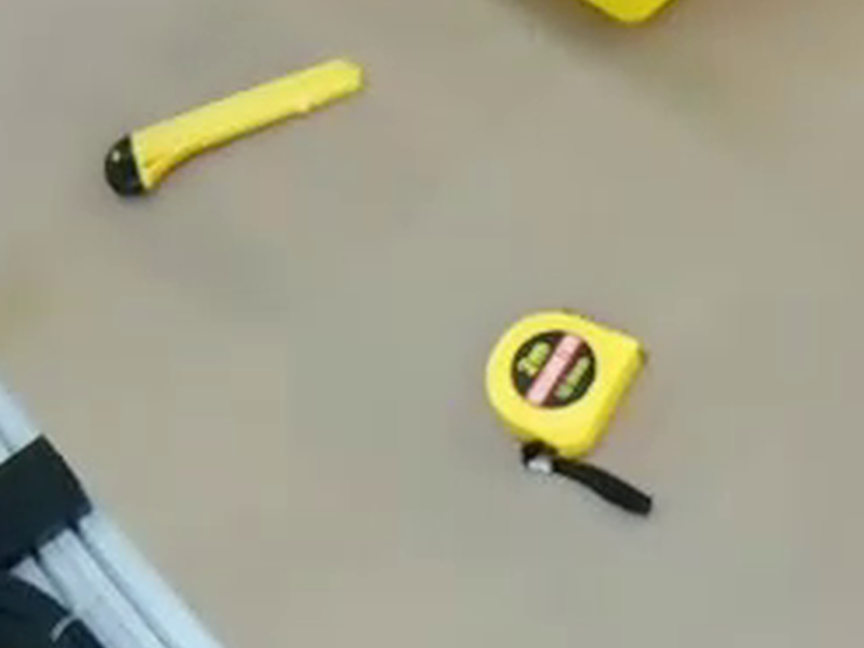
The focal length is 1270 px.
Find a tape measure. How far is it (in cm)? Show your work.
Location: (561, 369)
Endpoints: (560, 312), (572, 479)
Size in the image = sqrt((572 - 560)^2 + (479 - 312)^2) = 167 px
Physical size: about 7.6 cm
Distance from the camera = focal length * physical size / size in the image = 1270 * 7.6 / 167 = 57.8 cm
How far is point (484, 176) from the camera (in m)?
0.62
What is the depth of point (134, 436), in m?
0.60
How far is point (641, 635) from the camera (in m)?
0.53
